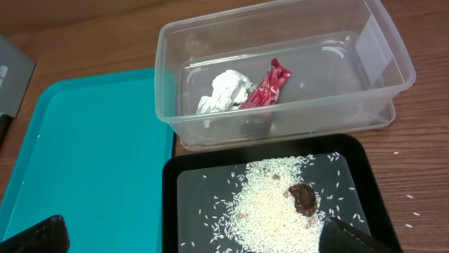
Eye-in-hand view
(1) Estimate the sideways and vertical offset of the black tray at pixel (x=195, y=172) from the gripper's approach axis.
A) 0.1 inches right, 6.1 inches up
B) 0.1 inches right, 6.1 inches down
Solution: B
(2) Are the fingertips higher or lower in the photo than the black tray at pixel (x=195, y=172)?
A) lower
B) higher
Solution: A
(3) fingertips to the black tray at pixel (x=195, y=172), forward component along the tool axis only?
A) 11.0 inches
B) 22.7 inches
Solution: A
